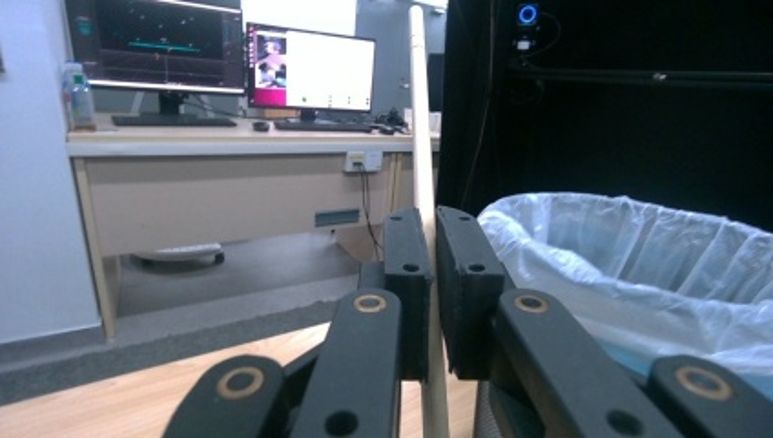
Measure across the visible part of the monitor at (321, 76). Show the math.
True size ≈ 60.6 cm
Opposite edges: (248, 66), (372, 84)
Size in pixels = √((372 - 248)² + (84 - 66)²) = 125 px
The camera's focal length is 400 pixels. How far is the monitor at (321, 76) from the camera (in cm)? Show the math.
Distance = focal length · true size / size in pixels = 400 · 60.6 / 125 = 193.9 cm
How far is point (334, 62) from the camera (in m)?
1.889
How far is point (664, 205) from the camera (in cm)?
116.8
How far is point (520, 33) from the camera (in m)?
1.481
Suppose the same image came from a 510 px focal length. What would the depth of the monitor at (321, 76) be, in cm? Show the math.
Distance = focal length · true size / size in pixels = 510 · 60.6 / 125 = 247.2 cm
